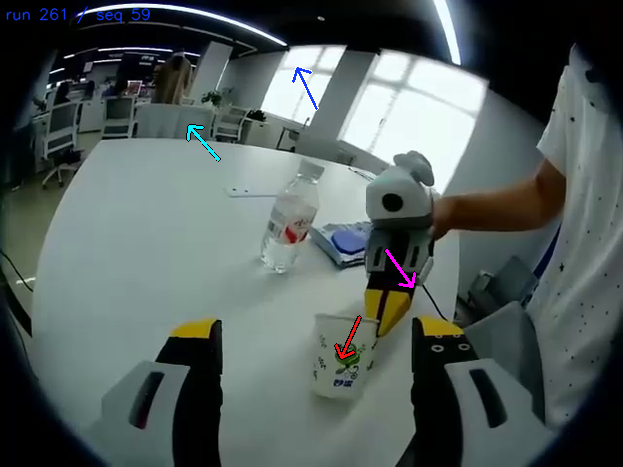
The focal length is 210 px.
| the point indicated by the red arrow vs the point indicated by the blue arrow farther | point indicated by the blue arrow |
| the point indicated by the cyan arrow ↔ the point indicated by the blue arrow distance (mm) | 3745 |
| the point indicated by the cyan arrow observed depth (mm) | 832 |
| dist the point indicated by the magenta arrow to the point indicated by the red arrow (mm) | 99 |
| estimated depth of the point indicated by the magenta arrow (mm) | 187 |
